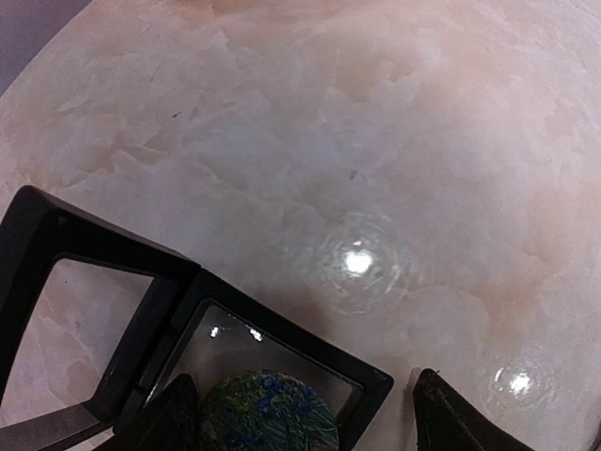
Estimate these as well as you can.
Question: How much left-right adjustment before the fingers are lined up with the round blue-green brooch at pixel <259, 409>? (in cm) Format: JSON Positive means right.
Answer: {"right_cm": -1.2}

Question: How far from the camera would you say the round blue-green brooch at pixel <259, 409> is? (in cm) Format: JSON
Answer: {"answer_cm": 7.8}

